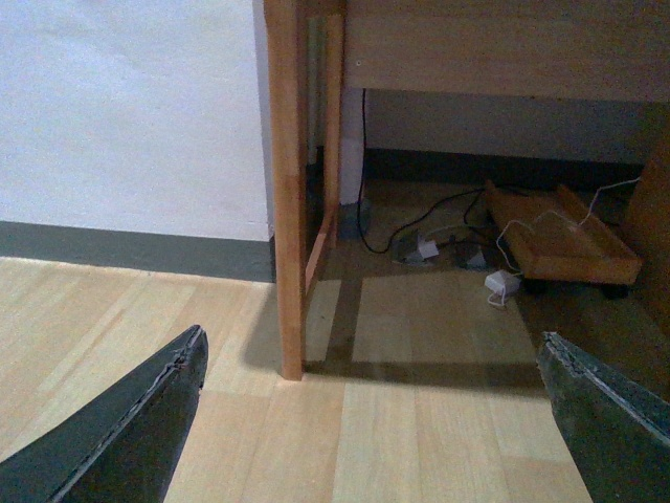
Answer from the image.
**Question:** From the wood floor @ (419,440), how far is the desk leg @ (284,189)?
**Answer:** 431 millimetres.

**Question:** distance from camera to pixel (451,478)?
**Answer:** 590 millimetres.

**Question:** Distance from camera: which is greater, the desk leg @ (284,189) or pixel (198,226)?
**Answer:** Pixel (198,226).

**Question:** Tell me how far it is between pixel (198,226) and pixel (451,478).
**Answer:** 731 millimetres.

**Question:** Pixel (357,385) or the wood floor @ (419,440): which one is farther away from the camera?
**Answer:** Pixel (357,385).

